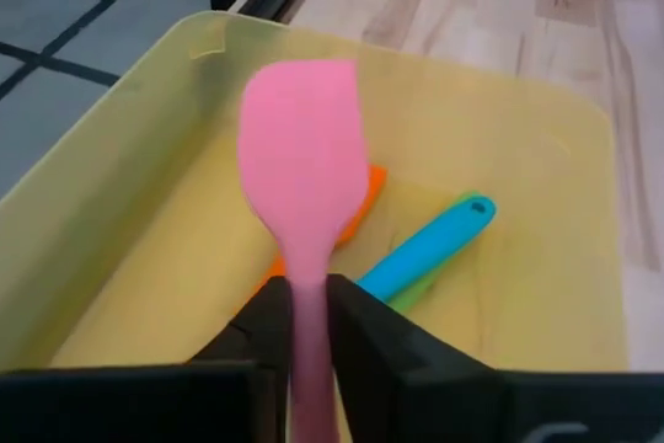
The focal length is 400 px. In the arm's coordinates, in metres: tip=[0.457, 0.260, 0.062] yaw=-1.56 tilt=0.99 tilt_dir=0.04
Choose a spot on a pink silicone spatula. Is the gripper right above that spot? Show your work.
Pink silicone spatula: at (300, 174)
Going straight down, the gripper lands at: (315, 295)
Error right in the image ~ -0.003 m
Error up in the image ~ 0.018 m
Image right, in the arm's axes = (cos(yaw), sin(yaw)) = (cos(-1.56), sin(-1.56)) = (0.011, -1.000)
Image up, in the arm's axes = (-sin(yaw), cos(yaw)) = (1.000, 0.011)
Move = error right * image right + error up * image up = -0.003 * (0.011, -1.000) + 0.018 * (1.000, 0.011) = (0.018, 0.003) m
Goal = tip + move = (0.457, 0.260) + (0.018, 0.003) = (0.475, 0.263) m
Distance to move = sqrt(0.018**2 + 0.003**2) = 0.018 m
Lined up (within 0.02 m)? 0.018 < 0.02, so yes
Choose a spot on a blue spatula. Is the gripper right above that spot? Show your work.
Blue spatula: at (423, 247)
Going straight down, the gripper lands at: (315, 295)
Error right in the image ~ 0.047 m
Error up in the image ~ 0.038 m
Image right, in the arm's axes = (cos(yaw), sin(yaw)) = (cos(-1.56), sin(-1.56)) = (0.011, -1.000)
Image up, in the arm's axes = (-sin(yaw), cos(yaw)) = (1.000, 0.011)
Move = error right * image right + error up * image up = 0.047 * (0.011, -1.000) + 0.038 * (1.000, 0.011) = (0.039, -0.047) m
Goal = tip + move = (0.457, 0.260) + (0.039, -0.047) = (0.496, 0.213) m
Distance to move = sqrt(0.039**2 + (-0.047)**2) = 0.061 m
Lined up (within 0.02 m)? 0.061 >= 0.02, so no
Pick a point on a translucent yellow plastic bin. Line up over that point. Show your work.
Translucent yellow plastic bin: at (68, 260)
Going straight down, the gripper lands at: (315, 295)
Error right in the image ~ -0.098 m
Error up in the image ~ 0.035 m
Image right, in the arm's axes = (cos(yaw), sin(yaw)) = (cos(-1.56), sin(-1.56)) = (0.011, -1.000)
Image up, in the arm's axes = (-sin(yaw), cos(yaw)) = (1.000, 0.011)
Move = error right * image right + error up * image up = -0.098 * (0.011, -1.000) + 0.035 * (1.000, 0.011) = (0.034, 0.098) m
Goal = tip + move = (0.457, 0.260) + (0.034, 0.098) = (0.491, 0.358) m
Distance to move = sqrt(0.034**2 + 0.098**2) = 0.104 m
Lined up before moving (within 0.02 m)? 0.104 >= 0.02, so no
